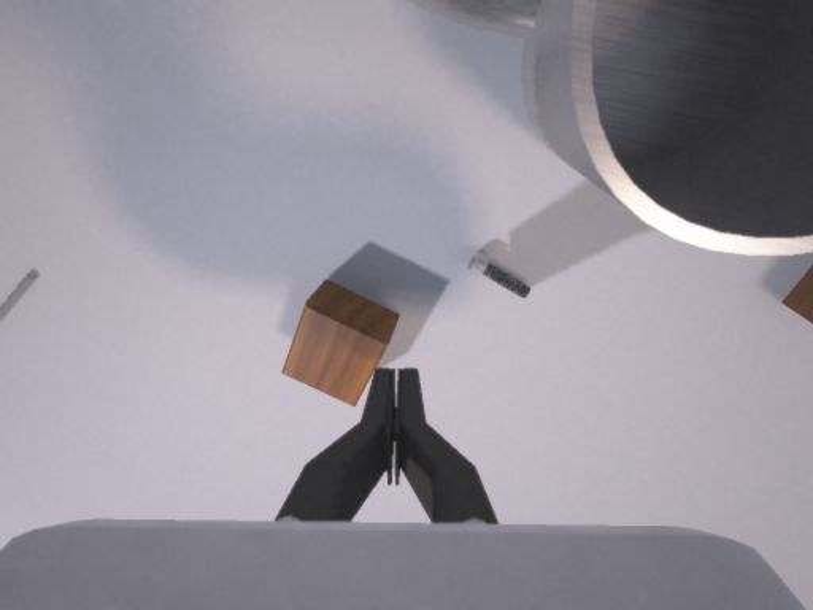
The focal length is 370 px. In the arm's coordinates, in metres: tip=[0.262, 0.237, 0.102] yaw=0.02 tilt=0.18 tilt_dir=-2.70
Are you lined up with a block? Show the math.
Block: pixel (339, 342)
Spot straight below the gripper: (416, 324)
Gap right in the image ≈ -0.030 m
Gap up in the image ≈ 0.004 m
Image right, in the arm's axes = (cos(yaw), sin(yaw)) = (cos(0.02), sin(0.02)) = (1.000, 0.020)
Image up, in the arm's axes = (-sin(yaw), cos(yaw)) = (-0.020, 1.000)
Move = gap right · image right + gap up · image up = -0.030 · (1.000, 0.020) + 0.004 · (-0.020, 1.000) = (-0.030, 0.003) m
Goal = tip + move = (0.262, 0.237) + (-0.030, 0.003) = (0.232, 0.240) m
Distance to move = √((-0.030)² + 0.003²) = 0.030 m
Lined up (within 0.02 m)? 0.030 ≥ 0.02, so no
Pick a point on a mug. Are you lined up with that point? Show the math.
Mug: pixel (674, 108)
Spot straight below the gripper: (416, 324)
Gap right in the image ≈ 0.084 m
Gap up in the image ≈ 0.093 m
Image right, in the arm's axes = (cos(yaw), sin(yaw)) = (cos(0.02), sin(0.02)) = (1.000, 0.020)
Image up, in the arm's axes = (-sin(yaw), cos(yaw)) = (-0.020, 1.000)
Move = gap right · image right + gap up · image up = 0.084 · (1.000, 0.020) + 0.093 · (-0.020, 1.000) = (0.082, 0.095) m
Goal = tip + move = (0.262, 0.237) + (0.082, 0.095) = (0.344, 0.332) m
Distance to move = √(0.082² + 0.095²) = 0.125 m
Lined up (within 0.02 m)? 0.125 ≥ 0.02, so no
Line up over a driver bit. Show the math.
Driver bit: pixel (16, 294)
Spot straight below the gripper: (416, 324)
Gap right in the image ≈ -0.236 m
Gap up in the image ≈ -0.002 m
Image right, in the arm's axes = (cos(yaw), sin(yaw)) = (cos(0.02), sin(0.02)) = (1.000, 0.020)
Image up, in the arm's axes = (-sin(yaw), cos(yaw)) = (-0.020, 1.000)
Move = gap right · image right + gap up · image up = -0.236 · (1.000, 0.020) + (-0.002) · (-0.020, 1.000) = (-0.236, -0.007) m
Goal = tip + move = (0.262, 0.237) + (-0.236, -0.007) = (0.026, 0.230) m
Distance to move = √((-0.236)² + (-0.007)²) = 0.236 m
Lined up to begin with (within 0.02 m)? 0.236 ≥ 0.02, so no
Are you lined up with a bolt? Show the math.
Bolt: pixel (497, 275)
Spot straight below the gripper: (416, 324)
Gap right in the image ≈ 0.036 m
Gap up in the image ≈ 0.032 m
Image right, in the arm's axes = (cos(yaw), sin(yaw)) = (cos(0.02), sin(0.02)) = (1.000, 0.020)
Image up, in the arm's axes = (-sin(yaw), cos(yaw)) = (-0.020, 1.000)
Move = gap right · image right + gap up · image up = 0.036 · (1.000, 0.020) + 0.032 · (-0.020, 1.000) = (0.035, 0.033) m
Goal = tip + move = (0.262, 0.237) + (0.035, 0.033) = (0.297, 0.270) m
Distance to move = √(0.035² + 0.033²) = 0.048 m
Lined up (within 0.02 m)? 0.048 ≥ 0.02, so no
